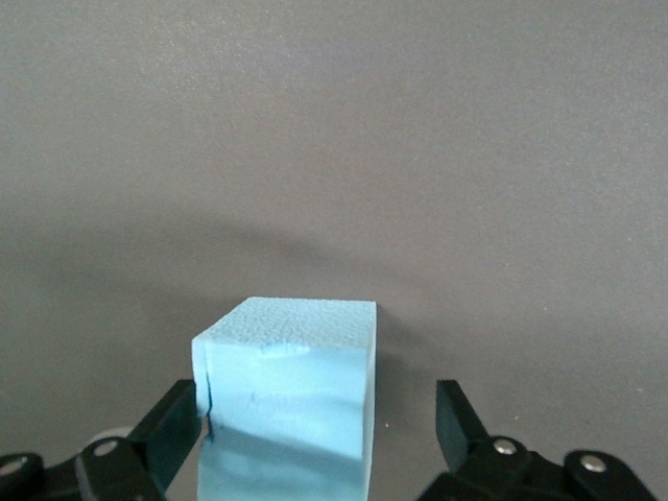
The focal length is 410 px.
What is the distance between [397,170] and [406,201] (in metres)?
0.014

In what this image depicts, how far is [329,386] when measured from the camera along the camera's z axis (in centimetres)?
12.7

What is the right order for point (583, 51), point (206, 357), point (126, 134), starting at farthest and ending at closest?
point (126, 134) → point (583, 51) → point (206, 357)

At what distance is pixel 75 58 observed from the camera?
179 mm

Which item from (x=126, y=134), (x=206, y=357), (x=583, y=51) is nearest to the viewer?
(x=206, y=357)

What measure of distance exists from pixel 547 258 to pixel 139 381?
199mm

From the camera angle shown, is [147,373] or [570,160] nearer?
[570,160]

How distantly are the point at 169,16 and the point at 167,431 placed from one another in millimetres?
166

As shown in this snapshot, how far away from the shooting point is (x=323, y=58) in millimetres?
169

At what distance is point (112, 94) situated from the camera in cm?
17.9

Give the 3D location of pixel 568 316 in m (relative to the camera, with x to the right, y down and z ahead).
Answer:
(0.101, 0.028, 0.175)

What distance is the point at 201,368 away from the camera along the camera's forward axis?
131mm

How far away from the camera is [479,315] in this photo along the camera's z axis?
178 millimetres

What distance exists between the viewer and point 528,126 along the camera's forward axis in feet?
0.544

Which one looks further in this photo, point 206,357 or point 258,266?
point 258,266

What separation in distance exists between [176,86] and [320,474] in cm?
16.6

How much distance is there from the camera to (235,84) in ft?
0.571

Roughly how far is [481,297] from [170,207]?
0.477 feet

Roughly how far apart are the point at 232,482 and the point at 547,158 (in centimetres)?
17.2

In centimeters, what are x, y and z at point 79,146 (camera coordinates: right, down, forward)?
(-11.8, -4.8, 18.4)

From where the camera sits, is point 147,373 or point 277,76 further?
point 147,373

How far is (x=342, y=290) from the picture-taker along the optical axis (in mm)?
182

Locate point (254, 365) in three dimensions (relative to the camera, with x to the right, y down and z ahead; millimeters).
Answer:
(-26, 36, 129)
